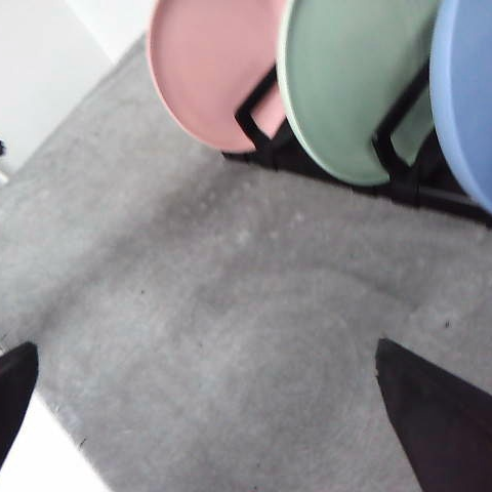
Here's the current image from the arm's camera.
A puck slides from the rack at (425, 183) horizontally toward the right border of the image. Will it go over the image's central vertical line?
no
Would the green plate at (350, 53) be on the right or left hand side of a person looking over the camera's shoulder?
right
